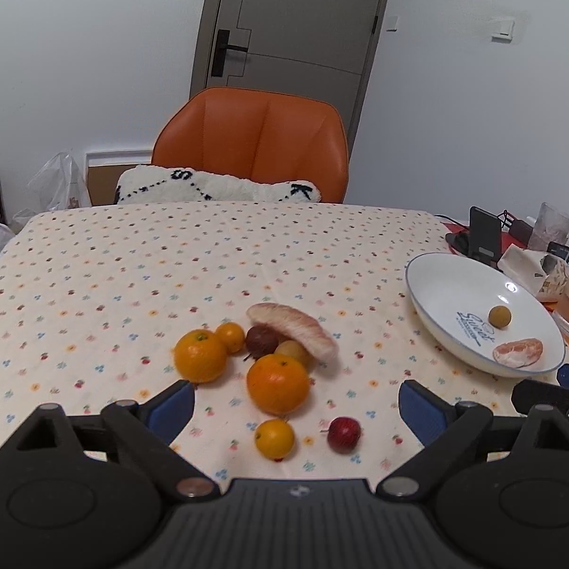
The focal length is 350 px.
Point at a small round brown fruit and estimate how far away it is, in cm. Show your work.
Position in the image: (260, 342)
Edge pixels: (246, 346), (276, 334)
Span in pixels = sqrt((276 - 246)**2 + (346 - 334)**2) = 32 px
True span ~ 2.5 cm
Depth = focal length * true span / span in pixels = 350 * 2.5 / 32 = 27.3 cm
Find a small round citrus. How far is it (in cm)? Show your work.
Position in the image: (201, 355)
Edge pixels: (183, 336), (216, 378)
Span in pixels = sqrt((216 - 183)**2 + (378 - 336)**2) = 53 px
True span ~ 3.7 cm
Depth = focal length * true span / span in pixels = 350 * 3.7 / 53 = 24.4 cm
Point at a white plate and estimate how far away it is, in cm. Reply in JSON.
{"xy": [454, 291], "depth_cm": 39.9}
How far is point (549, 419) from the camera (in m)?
0.074
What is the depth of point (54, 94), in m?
1.084
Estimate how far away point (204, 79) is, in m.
1.321
